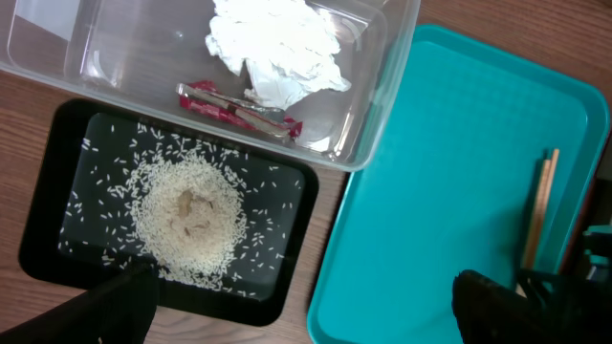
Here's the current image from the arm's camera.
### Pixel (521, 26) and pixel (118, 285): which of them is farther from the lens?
pixel (521, 26)

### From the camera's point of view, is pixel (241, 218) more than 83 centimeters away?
No

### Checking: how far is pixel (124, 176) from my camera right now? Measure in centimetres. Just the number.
34.3

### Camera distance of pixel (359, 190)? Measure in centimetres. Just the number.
37.7

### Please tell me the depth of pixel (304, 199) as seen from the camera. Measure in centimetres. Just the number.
37.0

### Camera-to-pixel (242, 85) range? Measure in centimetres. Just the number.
34.4

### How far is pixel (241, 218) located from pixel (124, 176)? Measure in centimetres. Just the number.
13.7

